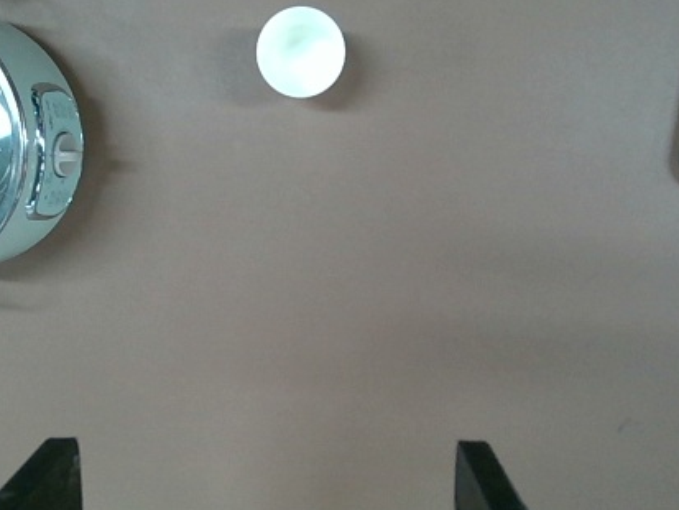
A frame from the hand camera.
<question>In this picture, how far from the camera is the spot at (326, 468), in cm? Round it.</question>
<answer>About 70 centimetres.</answer>
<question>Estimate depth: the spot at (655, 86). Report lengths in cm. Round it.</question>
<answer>About 63 centimetres from the camera.</answer>
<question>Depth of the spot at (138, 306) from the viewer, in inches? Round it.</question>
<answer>I'd say 26 inches.</answer>
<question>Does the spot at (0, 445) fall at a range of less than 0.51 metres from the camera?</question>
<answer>no</answer>
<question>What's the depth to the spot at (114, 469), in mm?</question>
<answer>The depth is 697 millimetres.</answer>
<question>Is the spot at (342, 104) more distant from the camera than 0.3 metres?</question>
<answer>yes</answer>
